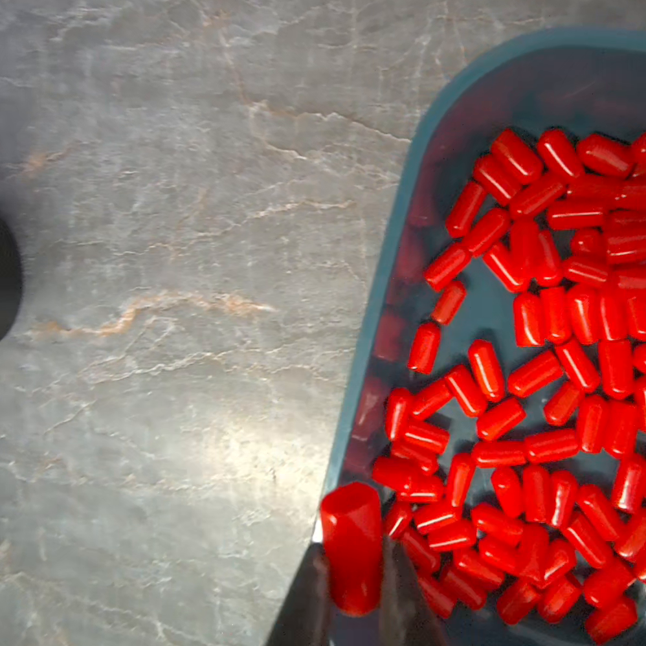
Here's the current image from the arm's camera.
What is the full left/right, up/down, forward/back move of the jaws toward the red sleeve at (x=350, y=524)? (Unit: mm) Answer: Left 0mm, up 16mm, back 2mm.
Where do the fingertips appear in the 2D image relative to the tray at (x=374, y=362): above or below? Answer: Below.
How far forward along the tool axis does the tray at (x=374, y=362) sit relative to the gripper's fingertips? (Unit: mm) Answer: About 83mm.
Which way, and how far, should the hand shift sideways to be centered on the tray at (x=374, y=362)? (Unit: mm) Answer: Right 8mm.
